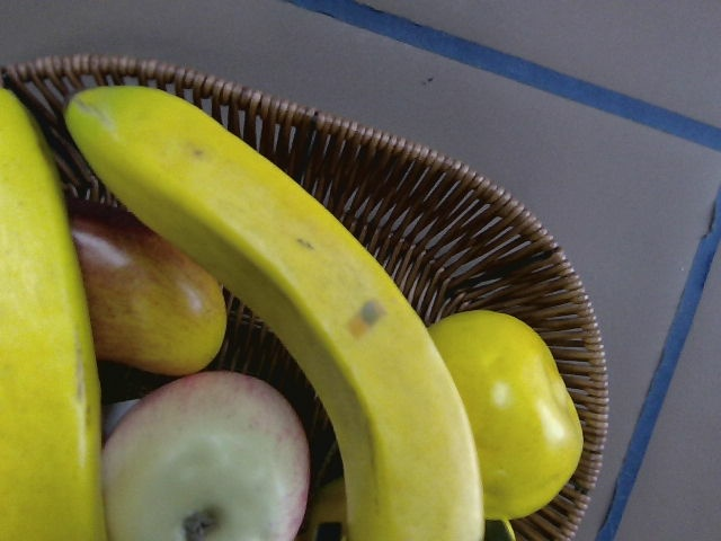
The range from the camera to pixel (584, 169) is 249mm.
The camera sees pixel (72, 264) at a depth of 147mm.
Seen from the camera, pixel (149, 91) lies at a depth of 140mm.
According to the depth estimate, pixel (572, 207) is 250mm from the camera.
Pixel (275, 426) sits 186mm from the camera.
